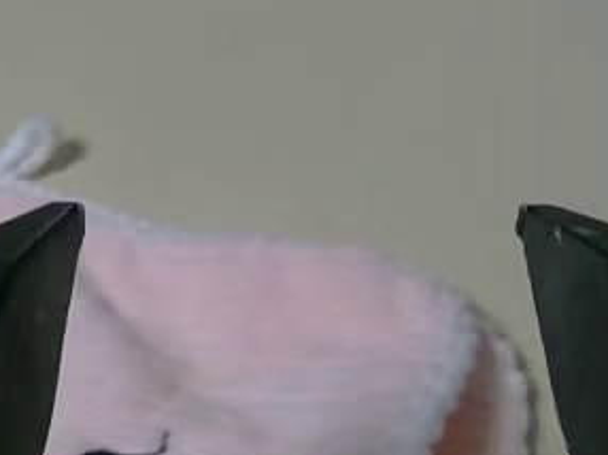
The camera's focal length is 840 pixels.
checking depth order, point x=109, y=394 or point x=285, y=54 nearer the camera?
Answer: point x=109, y=394
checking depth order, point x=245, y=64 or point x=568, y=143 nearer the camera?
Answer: point x=568, y=143
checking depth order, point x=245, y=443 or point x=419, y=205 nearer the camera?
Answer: point x=245, y=443
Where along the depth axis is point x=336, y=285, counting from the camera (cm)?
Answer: 26.4 cm
